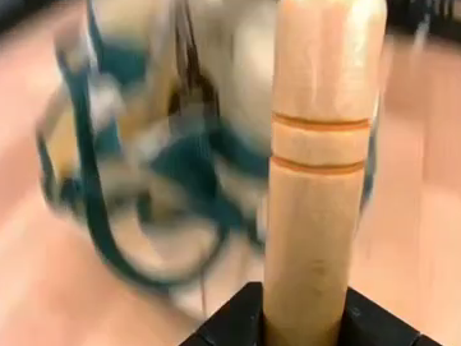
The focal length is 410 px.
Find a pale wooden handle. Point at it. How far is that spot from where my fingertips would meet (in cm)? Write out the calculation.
Where the fingertips would meet: at (292, 299), depth: about 11.0 cm
Pale wooden handle: at (314, 160), depth: about 7.2 cm
Ahead = object depth - fingertip depth = 7.2 - 11.0 = -3.8 cm
Right of the fingertips: about 0.0 cm
Down from the fingertips: about -3.1 cm
Total distance = sqrt(ahead^2 + right^2 + down^2) = sqrt((-3.8)^2 + 0.0^2 + (-3.1)^2) = 4.9 cm
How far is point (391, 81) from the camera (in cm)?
47.5
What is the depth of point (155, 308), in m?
0.254
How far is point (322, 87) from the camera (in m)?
0.068
